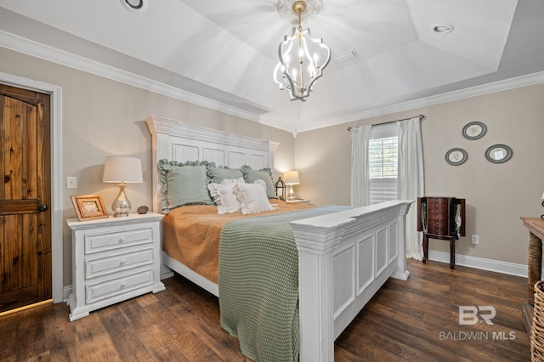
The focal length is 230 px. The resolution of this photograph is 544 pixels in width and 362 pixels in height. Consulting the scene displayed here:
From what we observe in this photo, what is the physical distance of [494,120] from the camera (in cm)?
302

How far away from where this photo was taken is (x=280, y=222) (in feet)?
6.01

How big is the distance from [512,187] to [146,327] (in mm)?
4249

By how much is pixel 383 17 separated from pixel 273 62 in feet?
4.59

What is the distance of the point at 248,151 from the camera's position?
394 centimetres

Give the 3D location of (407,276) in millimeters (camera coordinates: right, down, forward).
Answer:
(1556, 1097, 2666)

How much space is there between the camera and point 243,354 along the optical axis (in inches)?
58.0

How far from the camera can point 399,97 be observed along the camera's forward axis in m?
3.45

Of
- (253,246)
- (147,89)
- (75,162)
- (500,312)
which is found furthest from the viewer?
(147,89)

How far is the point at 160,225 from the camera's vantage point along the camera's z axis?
107 inches

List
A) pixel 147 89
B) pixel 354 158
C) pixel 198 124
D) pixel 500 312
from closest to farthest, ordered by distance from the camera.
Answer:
pixel 500 312 → pixel 147 89 → pixel 198 124 → pixel 354 158

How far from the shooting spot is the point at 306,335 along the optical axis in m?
1.21

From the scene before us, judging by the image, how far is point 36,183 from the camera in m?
2.17

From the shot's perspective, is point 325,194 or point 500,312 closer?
point 500,312

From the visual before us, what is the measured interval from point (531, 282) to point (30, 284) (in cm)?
421

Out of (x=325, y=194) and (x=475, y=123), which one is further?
(x=325, y=194)

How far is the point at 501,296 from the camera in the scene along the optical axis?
2.27 metres

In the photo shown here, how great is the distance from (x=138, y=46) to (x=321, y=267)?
2.62 meters

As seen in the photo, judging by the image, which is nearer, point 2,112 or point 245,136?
point 2,112

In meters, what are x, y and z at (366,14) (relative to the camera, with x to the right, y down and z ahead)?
(0.94, -1.65, 2.30)

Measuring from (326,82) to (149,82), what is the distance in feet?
8.36

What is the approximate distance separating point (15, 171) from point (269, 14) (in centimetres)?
277

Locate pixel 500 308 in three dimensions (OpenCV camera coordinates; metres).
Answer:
(2.00, 1.12, 2.03)
